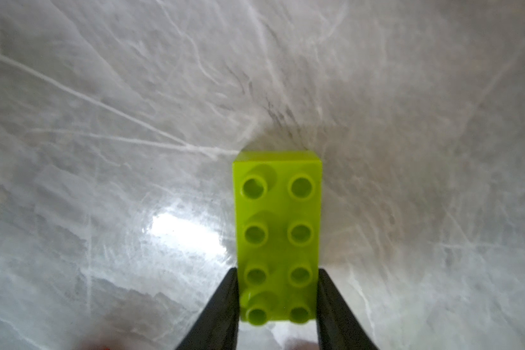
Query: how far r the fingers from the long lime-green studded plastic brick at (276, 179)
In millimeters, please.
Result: 48 mm
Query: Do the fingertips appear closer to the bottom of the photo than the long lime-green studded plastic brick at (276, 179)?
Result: yes
